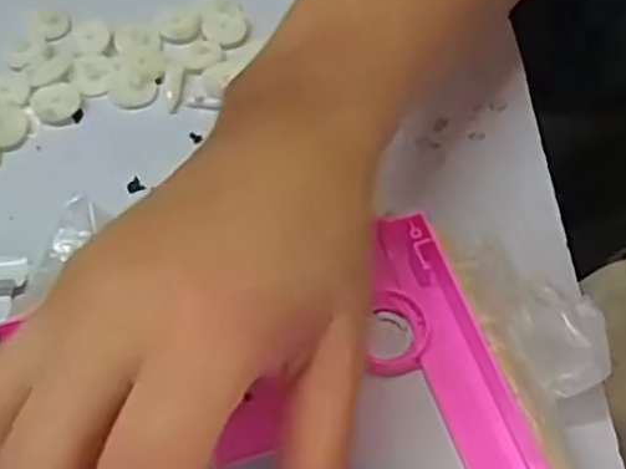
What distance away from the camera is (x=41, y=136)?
0.38 metres

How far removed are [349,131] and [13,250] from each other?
185mm

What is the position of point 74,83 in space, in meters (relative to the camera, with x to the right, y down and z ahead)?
(-0.119, -0.075, 0.389)

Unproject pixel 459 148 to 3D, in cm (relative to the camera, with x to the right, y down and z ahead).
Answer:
(7.2, -4.2, 38.0)

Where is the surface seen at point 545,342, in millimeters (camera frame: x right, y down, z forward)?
(85, 39, 282)

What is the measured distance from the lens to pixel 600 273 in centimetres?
41.9

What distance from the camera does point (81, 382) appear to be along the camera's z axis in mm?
175

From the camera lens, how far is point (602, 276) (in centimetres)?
41.6

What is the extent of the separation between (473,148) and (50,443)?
263 millimetres

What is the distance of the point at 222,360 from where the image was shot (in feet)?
0.58

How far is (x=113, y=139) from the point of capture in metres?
0.38

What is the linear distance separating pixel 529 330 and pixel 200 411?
15.3 cm

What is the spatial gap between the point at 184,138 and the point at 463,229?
14.2cm

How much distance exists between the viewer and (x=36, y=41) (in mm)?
405

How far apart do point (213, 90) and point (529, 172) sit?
0.16 metres

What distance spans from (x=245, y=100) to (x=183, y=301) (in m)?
0.08

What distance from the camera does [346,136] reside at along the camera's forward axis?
0.747 ft

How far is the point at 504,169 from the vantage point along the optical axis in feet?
1.22
